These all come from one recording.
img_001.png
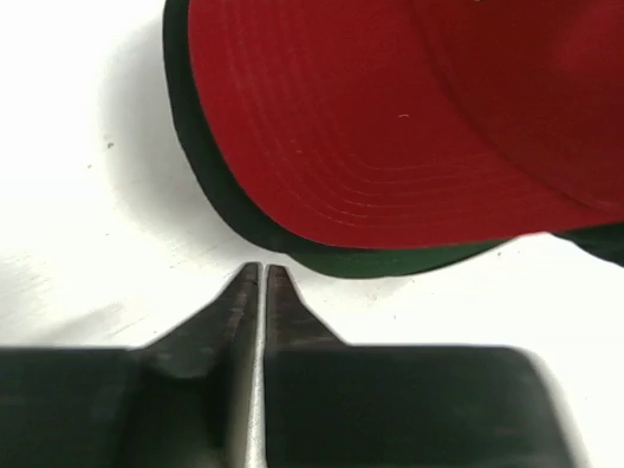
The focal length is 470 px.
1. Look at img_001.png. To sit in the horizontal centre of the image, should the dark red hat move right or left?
left
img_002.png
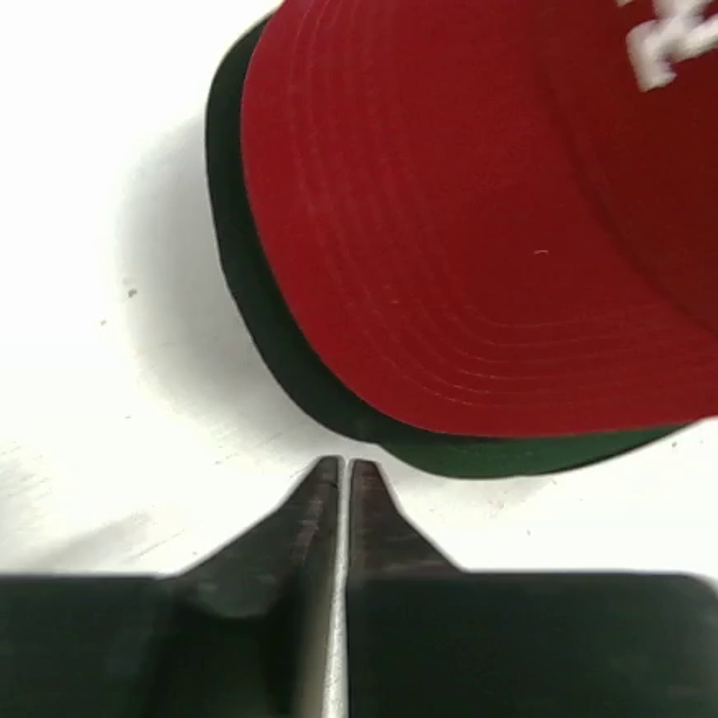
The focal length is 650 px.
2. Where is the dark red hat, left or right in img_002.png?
right
